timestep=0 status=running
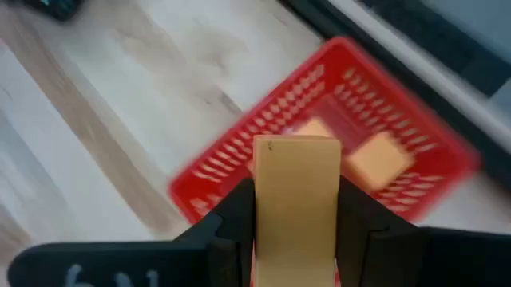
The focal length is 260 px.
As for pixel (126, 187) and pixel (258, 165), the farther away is pixel (126, 187).
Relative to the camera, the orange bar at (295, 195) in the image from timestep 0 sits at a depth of 8.7cm.
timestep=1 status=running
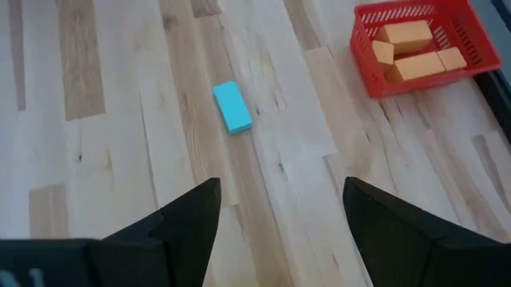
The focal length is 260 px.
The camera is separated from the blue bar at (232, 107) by 31.1cm.
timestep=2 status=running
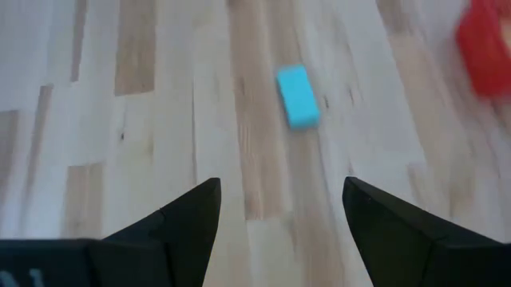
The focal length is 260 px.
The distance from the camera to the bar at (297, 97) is 25.5cm.
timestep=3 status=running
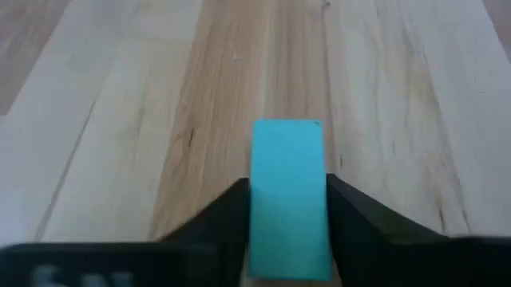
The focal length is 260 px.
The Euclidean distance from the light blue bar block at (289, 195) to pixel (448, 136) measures 7.4cm.
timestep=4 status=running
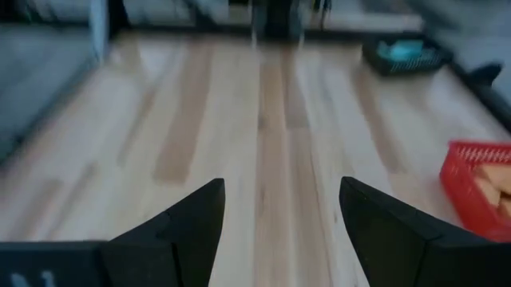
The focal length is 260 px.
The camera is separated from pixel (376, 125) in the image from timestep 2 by 25.8cm.
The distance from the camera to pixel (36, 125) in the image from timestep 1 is 30.5cm.
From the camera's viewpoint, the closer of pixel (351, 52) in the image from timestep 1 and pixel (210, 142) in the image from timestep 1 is pixel (210, 142) in the image from timestep 1.
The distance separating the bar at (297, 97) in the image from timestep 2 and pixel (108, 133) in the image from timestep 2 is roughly 20.0cm.
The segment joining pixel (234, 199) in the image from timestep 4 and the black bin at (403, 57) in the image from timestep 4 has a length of 43.7cm.
